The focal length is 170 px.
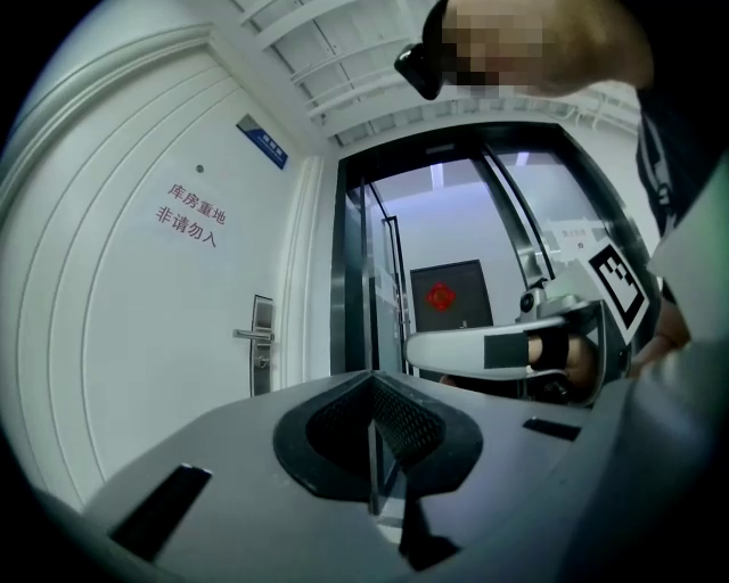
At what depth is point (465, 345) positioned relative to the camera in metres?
0.087

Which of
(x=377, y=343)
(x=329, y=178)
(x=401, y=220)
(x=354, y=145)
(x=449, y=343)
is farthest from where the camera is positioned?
(x=401, y=220)

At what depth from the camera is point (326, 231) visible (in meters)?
0.895

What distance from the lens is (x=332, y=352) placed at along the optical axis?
756 millimetres

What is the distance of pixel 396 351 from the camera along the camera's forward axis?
1.241 meters

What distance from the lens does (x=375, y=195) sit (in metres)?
1.373

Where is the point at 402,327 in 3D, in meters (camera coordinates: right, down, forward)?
(0.314, 0.315, 1.426)

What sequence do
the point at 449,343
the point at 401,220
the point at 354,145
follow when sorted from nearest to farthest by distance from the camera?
1. the point at 449,343
2. the point at 354,145
3. the point at 401,220

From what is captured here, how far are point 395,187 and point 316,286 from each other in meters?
4.000

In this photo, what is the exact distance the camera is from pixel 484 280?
2.913 meters

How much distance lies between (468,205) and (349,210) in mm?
3732

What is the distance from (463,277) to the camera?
121.10 inches

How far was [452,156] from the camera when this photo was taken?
1035 millimetres

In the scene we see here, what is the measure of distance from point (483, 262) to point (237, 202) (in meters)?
3.766

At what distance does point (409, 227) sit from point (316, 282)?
3564mm

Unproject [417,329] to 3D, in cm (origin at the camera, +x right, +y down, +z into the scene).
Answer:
(98.4, 74.7, 315.1)

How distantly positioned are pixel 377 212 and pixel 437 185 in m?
3.292

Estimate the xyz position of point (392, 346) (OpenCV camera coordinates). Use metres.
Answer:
(0.182, 0.385, 1.134)

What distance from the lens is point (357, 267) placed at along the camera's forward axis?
93.3cm

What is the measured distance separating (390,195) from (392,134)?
316.6cm

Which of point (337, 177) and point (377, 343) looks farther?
point (337, 177)

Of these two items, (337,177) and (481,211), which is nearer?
(337,177)

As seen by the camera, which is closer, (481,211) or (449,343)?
(449,343)
